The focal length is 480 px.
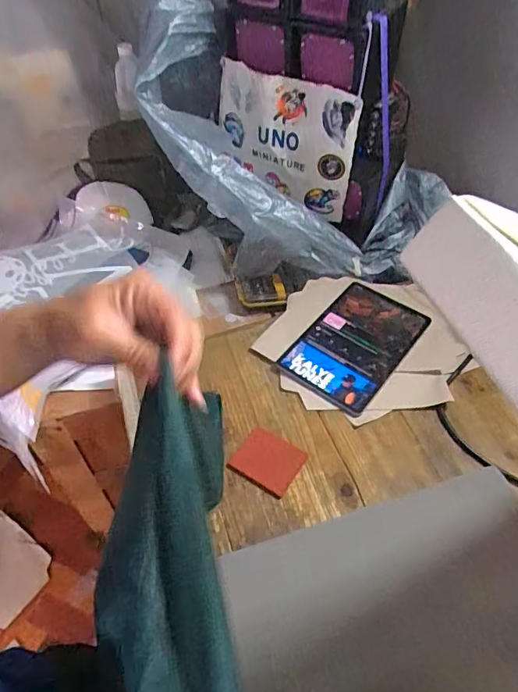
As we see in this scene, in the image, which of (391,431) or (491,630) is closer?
(491,630)

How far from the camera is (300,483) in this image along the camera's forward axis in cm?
67.9

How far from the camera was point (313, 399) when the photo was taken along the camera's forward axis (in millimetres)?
762

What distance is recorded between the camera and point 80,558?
138.5cm

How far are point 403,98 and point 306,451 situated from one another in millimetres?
761

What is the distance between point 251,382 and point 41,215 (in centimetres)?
71.4

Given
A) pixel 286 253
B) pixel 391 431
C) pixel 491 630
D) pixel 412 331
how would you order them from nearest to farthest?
pixel 491 630 < pixel 391 431 < pixel 412 331 < pixel 286 253

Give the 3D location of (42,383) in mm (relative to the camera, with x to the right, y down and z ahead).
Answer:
(-392, 69, 878)

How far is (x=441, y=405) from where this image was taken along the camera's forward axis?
2.461ft

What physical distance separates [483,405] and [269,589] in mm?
439

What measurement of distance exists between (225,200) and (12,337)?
60.1 cm

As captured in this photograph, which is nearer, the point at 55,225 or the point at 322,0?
the point at 322,0

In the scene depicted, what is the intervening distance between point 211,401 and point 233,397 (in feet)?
0.920

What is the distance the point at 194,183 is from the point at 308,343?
0.382 meters

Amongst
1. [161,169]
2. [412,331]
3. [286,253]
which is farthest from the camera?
[161,169]

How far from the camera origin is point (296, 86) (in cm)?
83.1

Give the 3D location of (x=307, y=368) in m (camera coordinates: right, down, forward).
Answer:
(0.080, 0.037, 0.796)

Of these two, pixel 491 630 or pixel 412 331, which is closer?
pixel 491 630

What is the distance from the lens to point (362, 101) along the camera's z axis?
81.1cm

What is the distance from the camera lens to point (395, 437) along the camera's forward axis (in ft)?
2.367

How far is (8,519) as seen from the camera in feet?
4.395

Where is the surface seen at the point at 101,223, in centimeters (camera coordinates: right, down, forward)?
(-35.3, -27.3, 108.3)

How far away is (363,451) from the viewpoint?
0.709 metres
